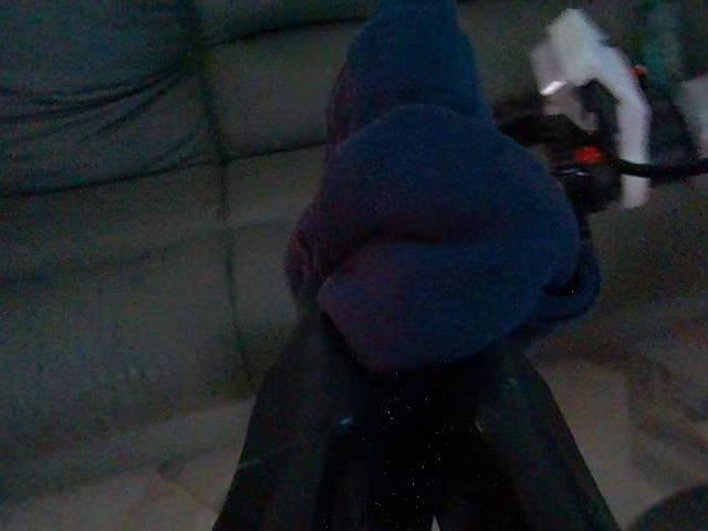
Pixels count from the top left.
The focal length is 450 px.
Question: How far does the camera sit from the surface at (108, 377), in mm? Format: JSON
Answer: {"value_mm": 540}

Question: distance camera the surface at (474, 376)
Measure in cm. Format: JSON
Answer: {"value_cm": 6.1}

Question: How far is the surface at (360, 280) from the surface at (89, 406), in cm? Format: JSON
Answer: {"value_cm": 60.3}

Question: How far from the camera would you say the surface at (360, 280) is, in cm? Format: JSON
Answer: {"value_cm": 6.5}

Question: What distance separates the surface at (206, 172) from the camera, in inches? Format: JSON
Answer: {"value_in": 34.5}

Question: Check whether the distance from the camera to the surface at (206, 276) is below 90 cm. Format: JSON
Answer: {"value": true}

